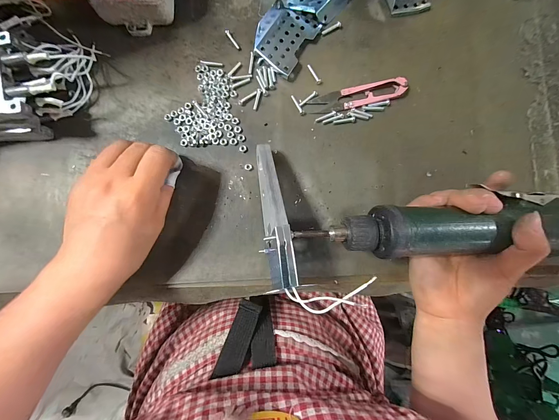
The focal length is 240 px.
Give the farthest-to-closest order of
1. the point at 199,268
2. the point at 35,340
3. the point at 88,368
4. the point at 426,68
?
the point at 88,368, the point at 426,68, the point at 199,268, the point at 35,340

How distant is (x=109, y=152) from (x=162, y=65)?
126 millimetres

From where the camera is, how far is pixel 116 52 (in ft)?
0.832

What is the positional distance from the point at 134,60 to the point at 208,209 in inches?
6.94

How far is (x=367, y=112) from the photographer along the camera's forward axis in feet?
0.835

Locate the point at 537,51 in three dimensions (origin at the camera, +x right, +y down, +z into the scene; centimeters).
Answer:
(28.6, -17.5, 26.8)

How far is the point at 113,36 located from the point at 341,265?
338 mm

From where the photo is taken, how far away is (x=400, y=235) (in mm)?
175

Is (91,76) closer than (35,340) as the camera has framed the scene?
No

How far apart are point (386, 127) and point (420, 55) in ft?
0.309

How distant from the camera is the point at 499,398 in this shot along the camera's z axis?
0.660m

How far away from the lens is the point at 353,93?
0.255 m

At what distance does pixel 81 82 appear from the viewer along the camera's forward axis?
9.81 inches

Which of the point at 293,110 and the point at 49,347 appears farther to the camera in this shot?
the point at 293,110

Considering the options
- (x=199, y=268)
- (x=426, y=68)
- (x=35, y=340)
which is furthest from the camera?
(x=426, y=68)

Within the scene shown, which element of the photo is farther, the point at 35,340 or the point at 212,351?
the point at 212,351

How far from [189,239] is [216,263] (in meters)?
0.036

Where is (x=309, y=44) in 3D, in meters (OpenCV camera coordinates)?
(0.032, -0.178, 0.261)

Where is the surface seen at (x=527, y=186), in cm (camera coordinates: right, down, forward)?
(26.6, -2.5, 25.9)

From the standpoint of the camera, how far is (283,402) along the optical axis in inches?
7.24

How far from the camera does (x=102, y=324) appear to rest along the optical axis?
946 mm

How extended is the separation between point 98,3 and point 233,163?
194 mm

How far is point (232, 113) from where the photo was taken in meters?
0.251
